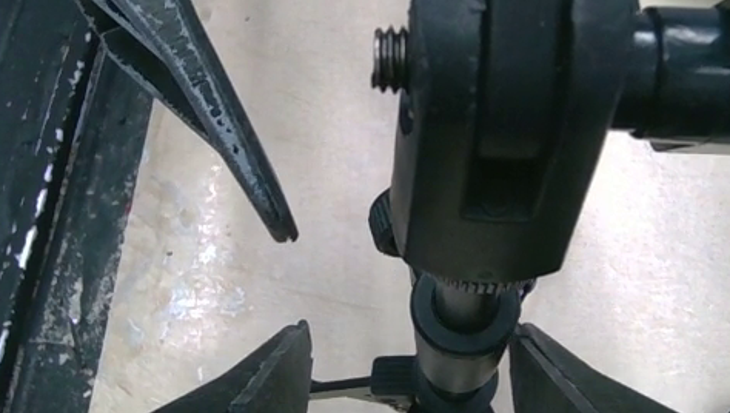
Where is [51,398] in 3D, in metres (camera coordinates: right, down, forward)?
(-0.126, 0.077, 0.283)

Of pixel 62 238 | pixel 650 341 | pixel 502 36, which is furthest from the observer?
pixel 62 238

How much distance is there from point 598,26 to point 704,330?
0.24 metres

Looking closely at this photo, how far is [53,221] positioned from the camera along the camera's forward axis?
1.029 ft

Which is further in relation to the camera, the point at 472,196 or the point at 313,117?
the point at 313,117

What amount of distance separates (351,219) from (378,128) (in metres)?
0.05

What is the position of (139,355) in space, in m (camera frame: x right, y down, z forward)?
(-0.091, 0.060, 0.283)

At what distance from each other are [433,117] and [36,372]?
0.870 feet

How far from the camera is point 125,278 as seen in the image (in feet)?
0.97

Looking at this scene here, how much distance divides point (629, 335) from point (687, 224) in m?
0.06

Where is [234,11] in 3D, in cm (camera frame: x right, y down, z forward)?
(-6.8, -10.3, 35.4)

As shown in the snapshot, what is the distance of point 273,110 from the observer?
0.33 m

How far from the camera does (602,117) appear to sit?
0.07 meters

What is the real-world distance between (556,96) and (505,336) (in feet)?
0.23

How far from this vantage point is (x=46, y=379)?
28.6 centimetres

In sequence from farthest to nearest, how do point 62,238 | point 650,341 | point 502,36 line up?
point 62,238 → point 650,341 → point 502,36

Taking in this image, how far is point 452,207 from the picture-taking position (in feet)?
0.29

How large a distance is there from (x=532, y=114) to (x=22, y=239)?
28.8 cm

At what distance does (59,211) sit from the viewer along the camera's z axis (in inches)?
12.42

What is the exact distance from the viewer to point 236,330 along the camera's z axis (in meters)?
0.28

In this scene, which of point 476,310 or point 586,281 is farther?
point 586,281

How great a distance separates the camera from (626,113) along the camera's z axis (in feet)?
0.27

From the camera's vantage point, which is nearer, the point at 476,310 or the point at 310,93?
the point at 476,310
